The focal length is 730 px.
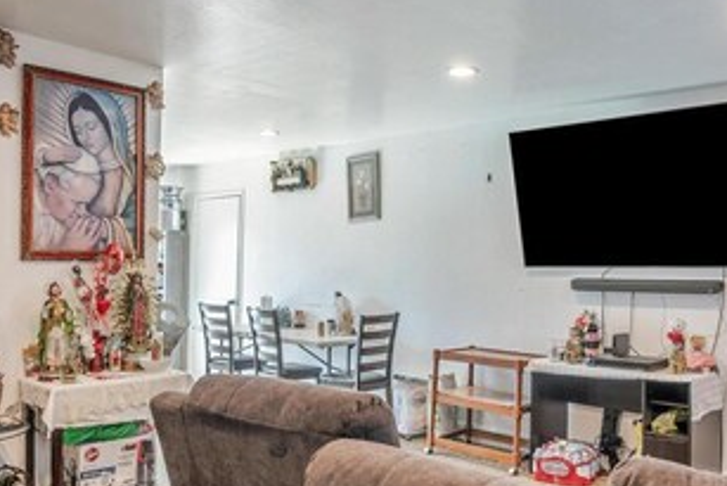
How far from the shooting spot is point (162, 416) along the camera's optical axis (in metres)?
2.13

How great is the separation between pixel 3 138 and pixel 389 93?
7.24 ft

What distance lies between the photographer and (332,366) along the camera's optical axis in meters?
6.10

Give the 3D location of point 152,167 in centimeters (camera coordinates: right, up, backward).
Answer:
(-117, 42, -406)

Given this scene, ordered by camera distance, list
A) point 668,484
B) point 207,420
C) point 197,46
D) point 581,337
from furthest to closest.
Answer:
point 581,337
point 197,46
point 207,420
point 668,484

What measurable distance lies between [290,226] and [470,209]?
2.02 m

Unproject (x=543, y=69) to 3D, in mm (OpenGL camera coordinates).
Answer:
(985, 943, -3968)

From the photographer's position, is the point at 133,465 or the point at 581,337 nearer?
the point at 133,465

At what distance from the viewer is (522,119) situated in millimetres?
5192

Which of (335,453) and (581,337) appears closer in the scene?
(335,453)

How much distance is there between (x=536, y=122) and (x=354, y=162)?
5.74 ft

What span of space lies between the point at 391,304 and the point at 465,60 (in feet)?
8.78

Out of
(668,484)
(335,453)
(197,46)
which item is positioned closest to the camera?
(668,484)

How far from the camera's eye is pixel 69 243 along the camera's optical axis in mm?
3691

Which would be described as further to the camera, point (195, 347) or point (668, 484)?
point (195, 347)

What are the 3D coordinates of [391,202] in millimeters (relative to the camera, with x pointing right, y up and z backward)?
(239, 331, -6011)

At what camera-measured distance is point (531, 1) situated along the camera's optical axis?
294 centimetres

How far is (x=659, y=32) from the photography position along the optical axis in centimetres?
330

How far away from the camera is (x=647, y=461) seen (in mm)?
1249

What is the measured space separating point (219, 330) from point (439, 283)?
6.65ft

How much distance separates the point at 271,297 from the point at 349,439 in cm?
539

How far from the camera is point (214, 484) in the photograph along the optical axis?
2041 millimetres

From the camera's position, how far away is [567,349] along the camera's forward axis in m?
4.71
